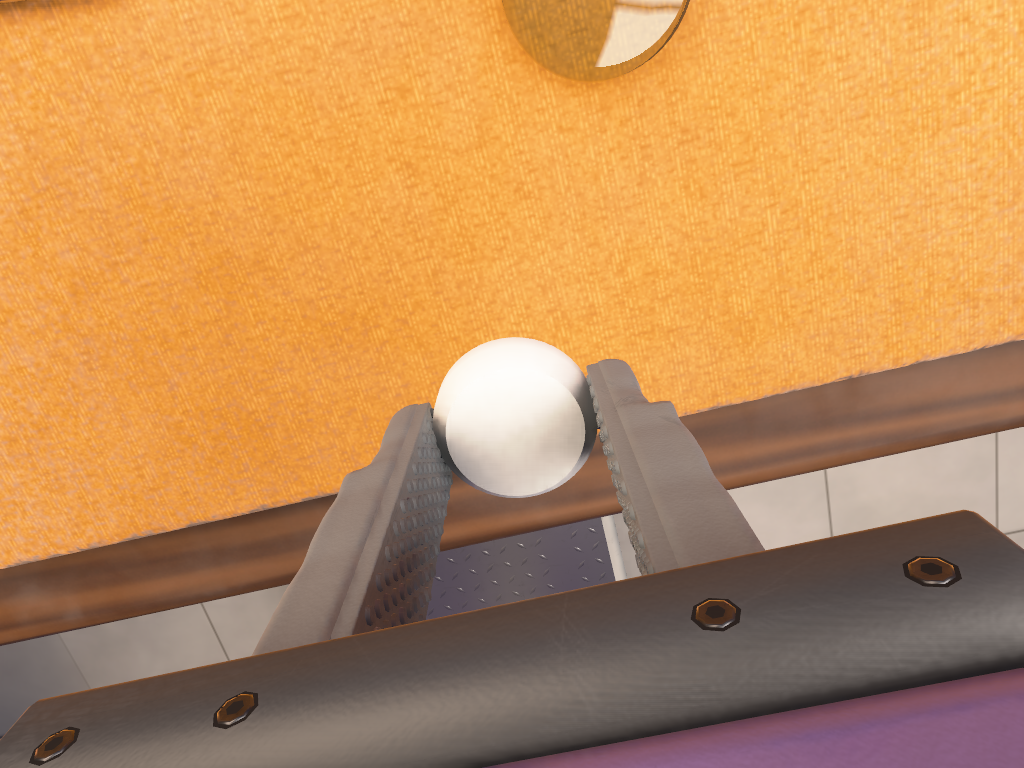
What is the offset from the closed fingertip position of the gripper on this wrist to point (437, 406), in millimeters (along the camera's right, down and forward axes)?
(-21, -5, -12)

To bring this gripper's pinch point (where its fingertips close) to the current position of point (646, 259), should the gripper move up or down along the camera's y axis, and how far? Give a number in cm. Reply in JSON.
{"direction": "up", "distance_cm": 7.1}

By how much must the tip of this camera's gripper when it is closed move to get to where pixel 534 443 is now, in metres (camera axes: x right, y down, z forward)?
(0.004, 0.005, -0.016)

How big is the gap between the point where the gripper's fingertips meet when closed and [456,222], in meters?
0.158

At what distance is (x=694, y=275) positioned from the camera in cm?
32.2

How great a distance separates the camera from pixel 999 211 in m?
0.312

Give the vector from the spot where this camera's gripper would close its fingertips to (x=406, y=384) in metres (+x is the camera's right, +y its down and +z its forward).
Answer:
(-0.056, -0.010, 0.156)

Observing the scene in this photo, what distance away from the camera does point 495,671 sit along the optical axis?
0.214ft

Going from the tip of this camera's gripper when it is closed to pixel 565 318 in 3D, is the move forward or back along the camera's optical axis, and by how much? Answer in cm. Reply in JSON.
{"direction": "forward", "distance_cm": 14.4}

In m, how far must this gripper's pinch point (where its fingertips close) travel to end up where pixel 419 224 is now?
0.162

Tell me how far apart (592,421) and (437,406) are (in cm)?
4.1

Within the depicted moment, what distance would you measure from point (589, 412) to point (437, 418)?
0.040 metres

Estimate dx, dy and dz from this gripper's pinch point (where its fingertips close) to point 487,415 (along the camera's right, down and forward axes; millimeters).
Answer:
(-8, -3, -18)

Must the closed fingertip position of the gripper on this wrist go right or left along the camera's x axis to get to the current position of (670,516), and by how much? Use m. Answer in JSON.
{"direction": "right", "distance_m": 0.023}

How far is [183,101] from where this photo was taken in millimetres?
297

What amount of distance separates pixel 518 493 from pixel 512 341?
0.041 metres

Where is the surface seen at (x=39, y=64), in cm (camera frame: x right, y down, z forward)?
(-20.8, -14.1, 29.2)

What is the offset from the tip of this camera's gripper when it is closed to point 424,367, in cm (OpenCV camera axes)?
(-4.6, -1.9, 15.3)

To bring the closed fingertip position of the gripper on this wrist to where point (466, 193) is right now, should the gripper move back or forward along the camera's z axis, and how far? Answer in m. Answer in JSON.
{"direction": "forward", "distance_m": 0.124}

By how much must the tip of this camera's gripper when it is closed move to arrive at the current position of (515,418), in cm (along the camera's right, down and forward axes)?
(-0.1, -0.2, -1.8)
